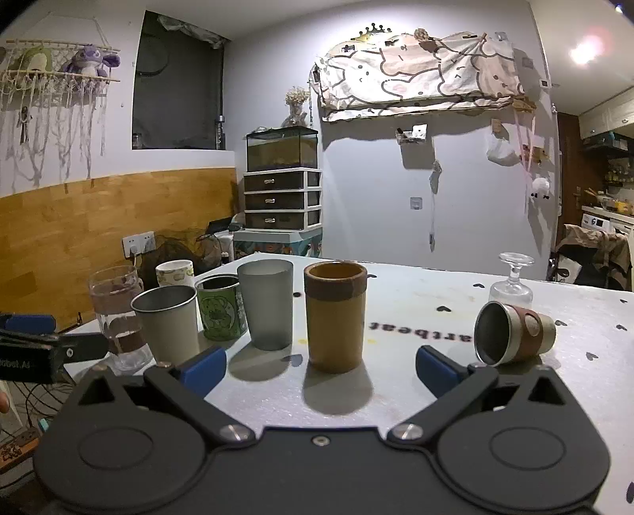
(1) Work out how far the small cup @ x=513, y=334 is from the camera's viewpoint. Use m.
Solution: 0.28 metres
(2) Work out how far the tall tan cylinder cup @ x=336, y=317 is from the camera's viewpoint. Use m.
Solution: 0.31 metres
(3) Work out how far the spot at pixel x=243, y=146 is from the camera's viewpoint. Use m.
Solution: 1.53 metres
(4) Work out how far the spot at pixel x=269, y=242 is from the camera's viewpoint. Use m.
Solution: 1.27 metres
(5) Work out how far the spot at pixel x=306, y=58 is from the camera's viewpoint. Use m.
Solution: 1.23 metres
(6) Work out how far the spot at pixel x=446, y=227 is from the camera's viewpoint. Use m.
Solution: 1.21 metres
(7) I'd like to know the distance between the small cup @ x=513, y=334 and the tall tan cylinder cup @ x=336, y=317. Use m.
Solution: 0.20 metres
